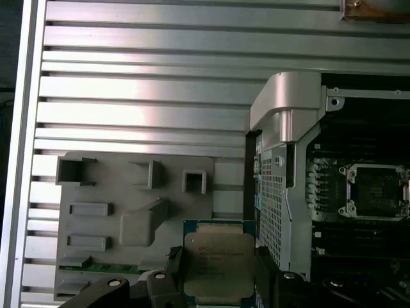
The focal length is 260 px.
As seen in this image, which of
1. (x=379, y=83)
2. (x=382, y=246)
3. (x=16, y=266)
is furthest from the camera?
(x=16, y=266)

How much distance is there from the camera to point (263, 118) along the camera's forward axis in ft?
0.813

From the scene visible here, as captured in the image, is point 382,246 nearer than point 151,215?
No

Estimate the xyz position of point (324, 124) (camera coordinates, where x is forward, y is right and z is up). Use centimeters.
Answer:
(35.0, 16.7, 4.4)

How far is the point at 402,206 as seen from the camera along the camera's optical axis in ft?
1.106

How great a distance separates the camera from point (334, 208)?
342 mm

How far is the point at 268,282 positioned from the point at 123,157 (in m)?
0.296

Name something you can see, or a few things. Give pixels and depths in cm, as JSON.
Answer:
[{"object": "bare cpu socket", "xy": [374, 190], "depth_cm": 34.1}, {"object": "case wall", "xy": [282, 192], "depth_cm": 21.8}, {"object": "grey parts holder", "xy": [134, 211], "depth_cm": 23.4}]

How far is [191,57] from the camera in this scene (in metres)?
0.382

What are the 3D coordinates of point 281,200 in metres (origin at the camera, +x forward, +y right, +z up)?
(0.226, 0.069, -0.038)

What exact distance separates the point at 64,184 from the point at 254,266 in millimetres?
279

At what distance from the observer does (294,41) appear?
38.1cm

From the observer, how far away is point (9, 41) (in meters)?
1.286

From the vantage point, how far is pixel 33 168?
1.232 feet

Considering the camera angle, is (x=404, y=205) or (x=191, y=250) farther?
(x=404, y=205)

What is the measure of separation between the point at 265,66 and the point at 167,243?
29.6cm

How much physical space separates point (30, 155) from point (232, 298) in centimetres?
36.6

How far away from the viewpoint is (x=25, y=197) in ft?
1.221
